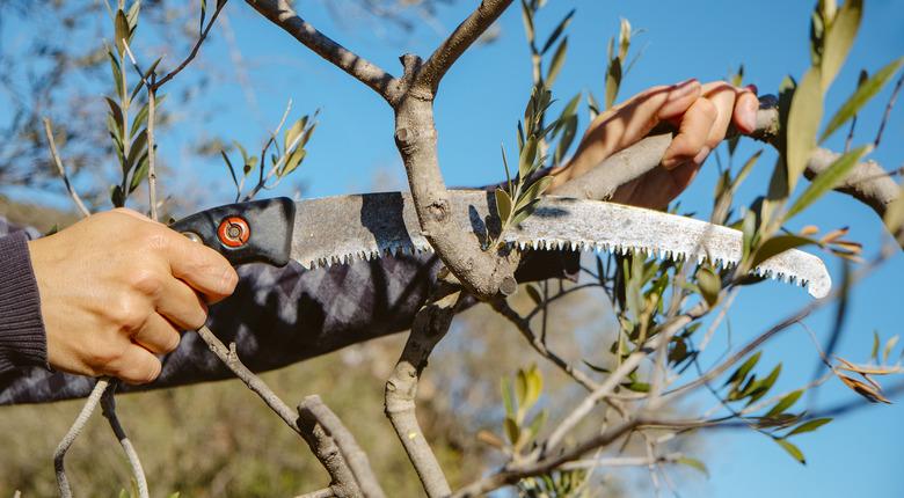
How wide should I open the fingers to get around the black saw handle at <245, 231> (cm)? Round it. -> It's about 3 centimetres across.
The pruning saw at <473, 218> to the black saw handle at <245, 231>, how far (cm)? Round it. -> I get 13 centimetres.
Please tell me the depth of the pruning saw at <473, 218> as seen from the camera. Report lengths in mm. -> 570 millimetres, roughly.
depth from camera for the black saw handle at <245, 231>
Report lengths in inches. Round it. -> It's 25 inches away.
